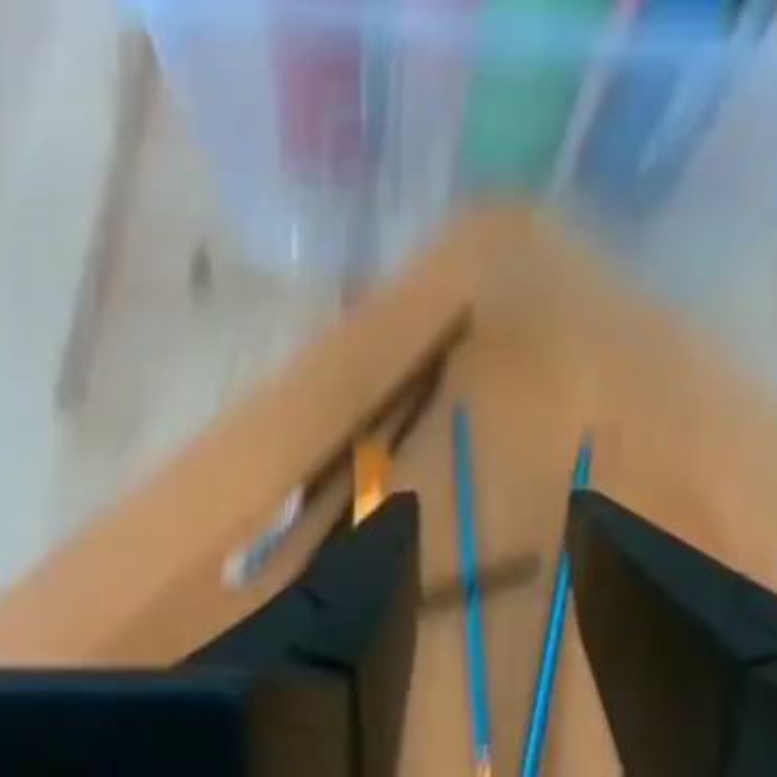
The left/right gap between the gripper fingers and the thin blue paintbrush at (583,456) measures 5 cm right.
In camera coordinates, the thin blue paintbrush at (583,456) has a depth of 28 cm.
